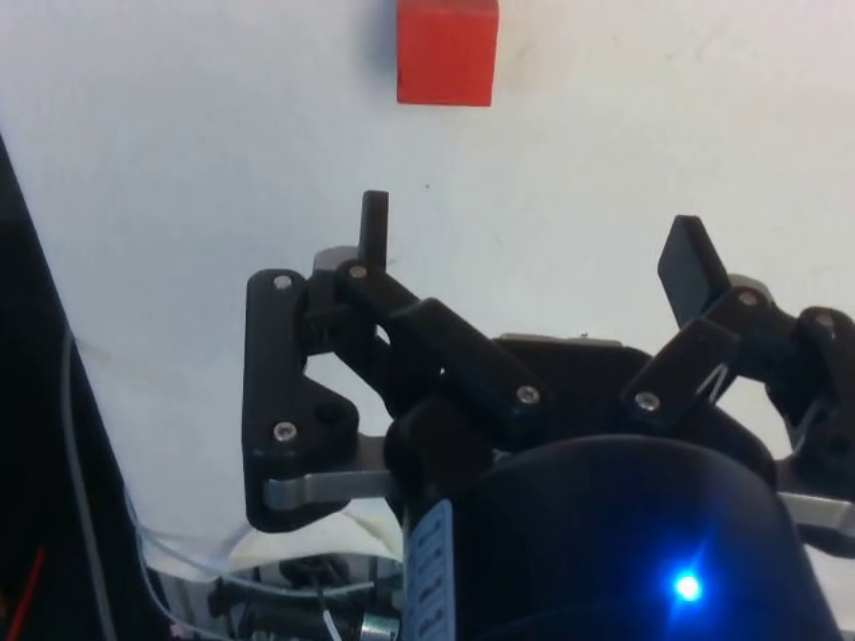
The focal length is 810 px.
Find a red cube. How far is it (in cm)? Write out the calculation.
Position in the image: (445, 52)
Edge pixels: (394, 53), (496, 53)
Span in pixels = 496 - 394 = 102 px
True span ~ 5.0 cm
Depth = focal length * true span / span in pixels = 810 * 5.0 / 102 = 39.7 cm
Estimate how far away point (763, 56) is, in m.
0.458
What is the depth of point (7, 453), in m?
0.949
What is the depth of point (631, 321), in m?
0.600
